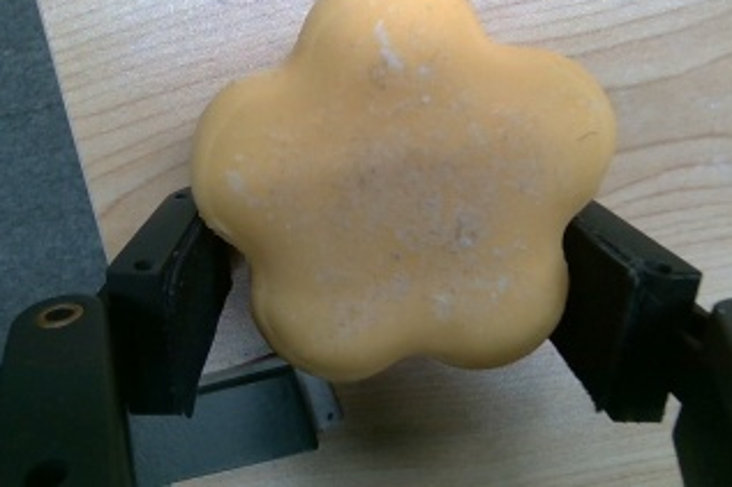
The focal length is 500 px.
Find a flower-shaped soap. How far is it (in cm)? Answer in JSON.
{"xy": [400, 176], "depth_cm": 6.2}
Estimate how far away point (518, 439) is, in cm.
11.3
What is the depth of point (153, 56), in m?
0.10
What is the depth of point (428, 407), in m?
0.11
